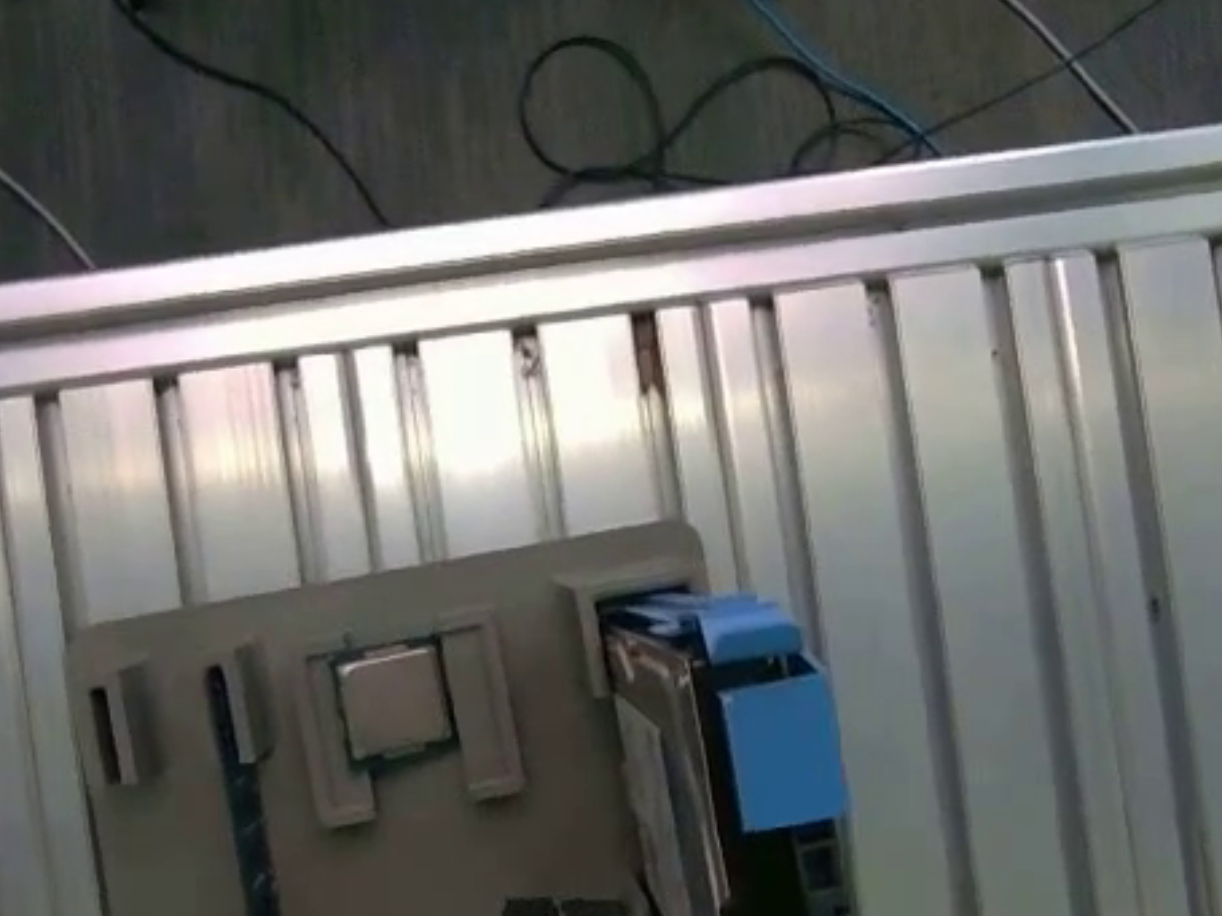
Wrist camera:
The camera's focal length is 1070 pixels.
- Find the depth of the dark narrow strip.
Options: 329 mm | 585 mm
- 329 mm
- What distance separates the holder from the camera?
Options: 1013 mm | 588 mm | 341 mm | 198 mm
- 341 mm
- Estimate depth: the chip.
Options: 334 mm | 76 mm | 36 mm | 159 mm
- 334 mm
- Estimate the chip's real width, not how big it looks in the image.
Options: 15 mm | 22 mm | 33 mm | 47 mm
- 33 mm
